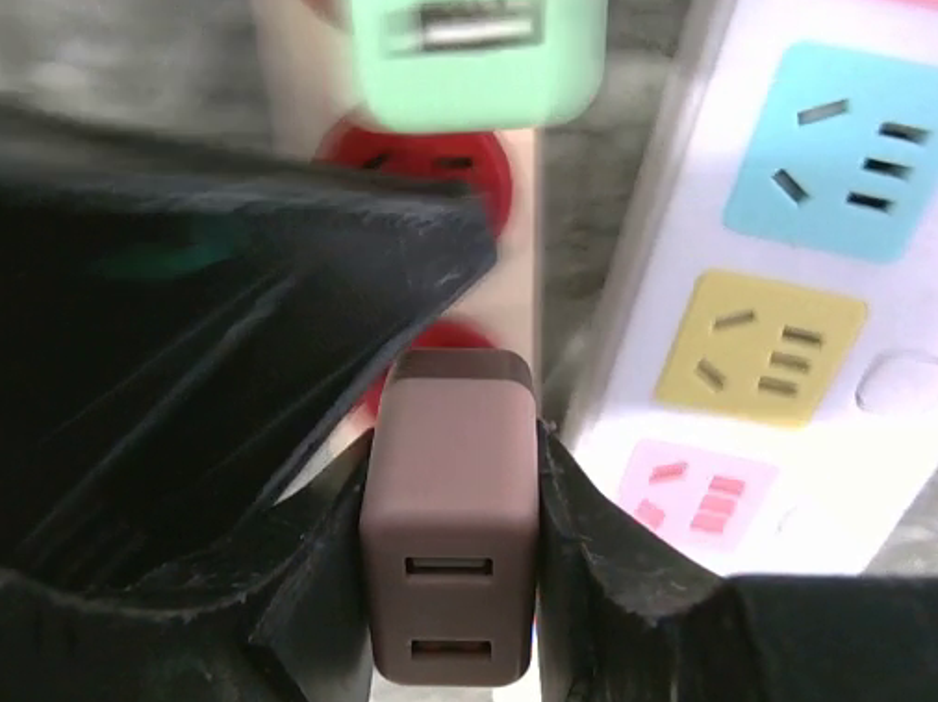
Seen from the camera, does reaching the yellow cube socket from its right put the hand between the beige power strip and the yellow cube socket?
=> no
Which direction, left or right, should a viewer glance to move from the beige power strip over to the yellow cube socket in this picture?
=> right
